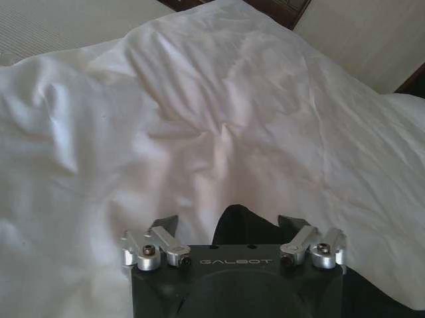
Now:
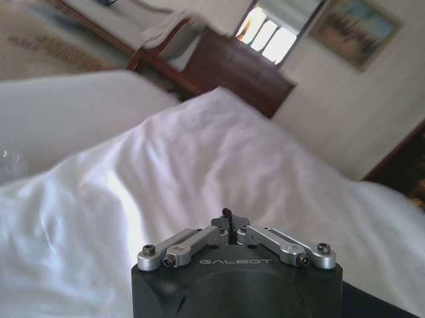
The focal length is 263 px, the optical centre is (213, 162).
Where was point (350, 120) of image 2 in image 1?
[380, 29]
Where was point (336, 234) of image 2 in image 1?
[375, 135]
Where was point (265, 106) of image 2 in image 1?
[282, 23]
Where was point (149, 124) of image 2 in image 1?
[156, 24]
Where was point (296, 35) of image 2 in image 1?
out of view
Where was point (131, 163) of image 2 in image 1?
[141, 53]
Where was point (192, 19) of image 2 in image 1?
out of view
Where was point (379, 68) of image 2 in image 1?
out of view
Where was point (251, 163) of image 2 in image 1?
[276, 65]
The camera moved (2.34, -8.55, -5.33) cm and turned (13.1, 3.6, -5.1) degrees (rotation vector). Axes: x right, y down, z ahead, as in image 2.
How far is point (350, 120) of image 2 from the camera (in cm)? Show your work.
Match in image 1: (380, 29)
Lens distortion: small
With the camera's turn undone = (380, 29) rotated by (-13.1, -3.6, 5.1) degrees = (354, 114)
Shift in y = 114 - 120 = -6 px, too small to triangulate
Depth ≈ 329.7 cm
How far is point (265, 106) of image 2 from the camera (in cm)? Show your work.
Match in image 1: (282, 23)
Lens distortion: small
With the camera's turn undone = (282, 23) rotated by (-13.1, -3.6, 5.1) degrees = (268, 99)
Shift in y = 99 - 106 = -7 px, too small to triangulate
Depth ≈ 297.2 cm
